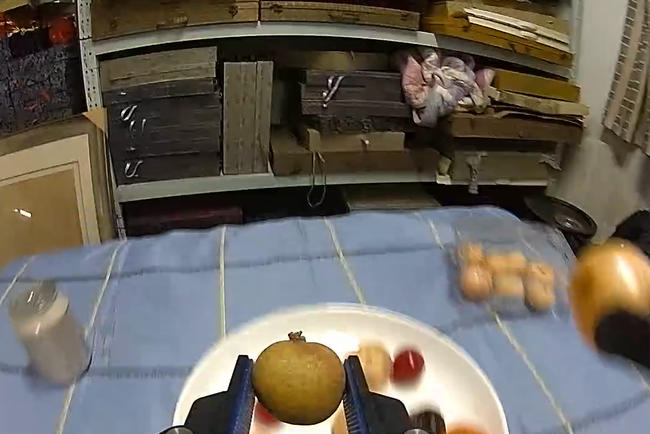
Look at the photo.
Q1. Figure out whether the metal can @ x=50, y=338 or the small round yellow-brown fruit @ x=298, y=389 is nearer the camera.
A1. small round yellow-brown fruit

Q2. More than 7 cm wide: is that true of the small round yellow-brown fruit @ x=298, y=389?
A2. No

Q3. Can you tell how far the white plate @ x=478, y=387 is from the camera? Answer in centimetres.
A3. 28.6

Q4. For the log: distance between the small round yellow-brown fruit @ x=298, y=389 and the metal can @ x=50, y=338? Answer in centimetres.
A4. 28.0

